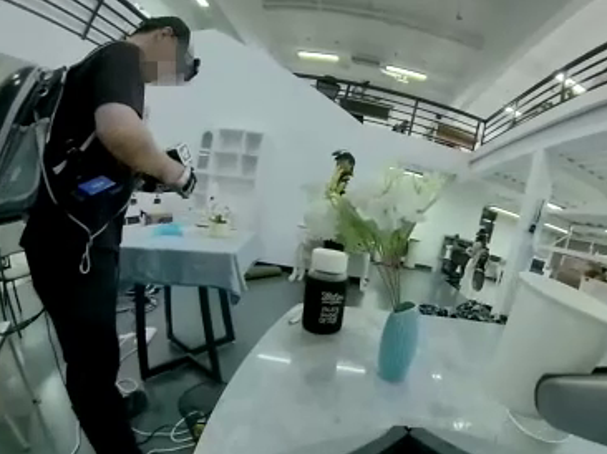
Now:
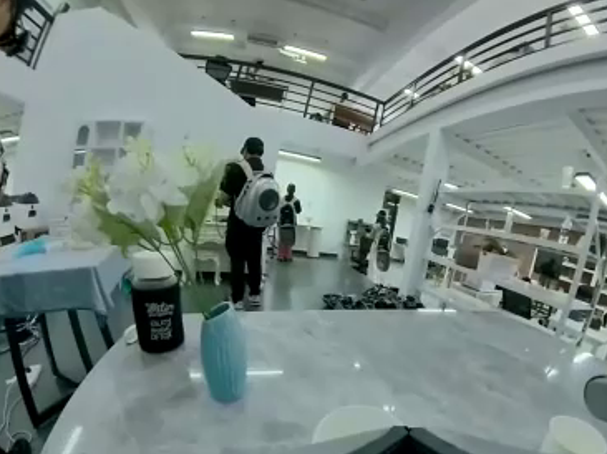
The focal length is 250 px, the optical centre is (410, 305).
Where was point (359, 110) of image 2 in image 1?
[460, 128]
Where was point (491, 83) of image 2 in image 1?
[595, 103]
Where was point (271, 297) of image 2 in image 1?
[373, 300]
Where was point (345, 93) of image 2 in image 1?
[447, 112]
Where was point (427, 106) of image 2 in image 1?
[529, 126]
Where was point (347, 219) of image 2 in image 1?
[444, 234]
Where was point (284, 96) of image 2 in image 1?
[390, 115]
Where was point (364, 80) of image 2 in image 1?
[464, 98]
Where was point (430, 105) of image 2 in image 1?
[533, 124]
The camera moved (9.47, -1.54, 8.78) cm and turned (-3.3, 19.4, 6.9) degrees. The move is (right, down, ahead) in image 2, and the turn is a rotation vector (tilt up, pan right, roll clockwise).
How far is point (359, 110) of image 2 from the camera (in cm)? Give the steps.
Match in image 1: (460, 128)
Lens distortion: too large to triangulate
Depth ≈ 419.4 cm
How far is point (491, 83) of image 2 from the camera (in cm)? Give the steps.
Match in image 1: (595, 103)
Lens distortion: too large to triangulate
Depth ≈ 194.6 cm
